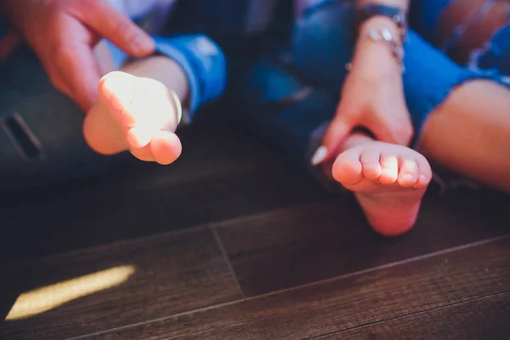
Operator: What's the 3D distance the surface at [452, 105] to the surface at [149, 212] (cm)? Reply in plain English.
Robot: It's about 39.2 centimeters.
Operator: How far would I have to move to get from the surface at [105, 64] to the wristwatch at [383, 12] in a straight line (cm)? Reply in plain English.
Robot: Roughly 35.1 centimeters in a straight line.
Operator: What's the camera's distance to the surface at [286, 238] (cm)? Reply in plain English.
Robot: Looks like 70.7 centimeters.
